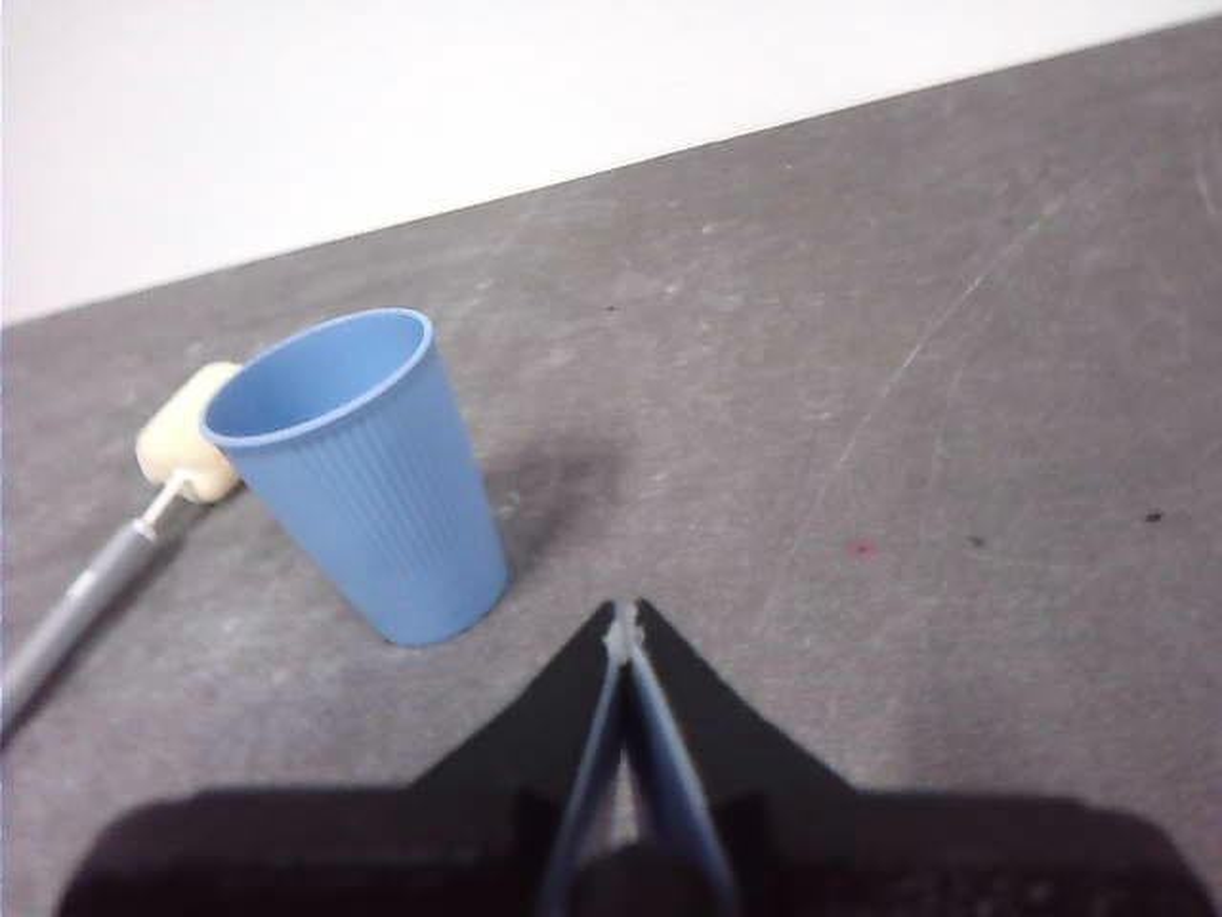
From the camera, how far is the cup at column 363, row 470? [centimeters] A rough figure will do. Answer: Approx. 27 centimeters
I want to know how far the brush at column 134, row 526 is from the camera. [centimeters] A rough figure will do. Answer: Approx. 42 centimeters
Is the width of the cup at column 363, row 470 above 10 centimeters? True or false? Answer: False
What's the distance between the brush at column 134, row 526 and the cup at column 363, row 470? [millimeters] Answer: Approx. 220 millimeters
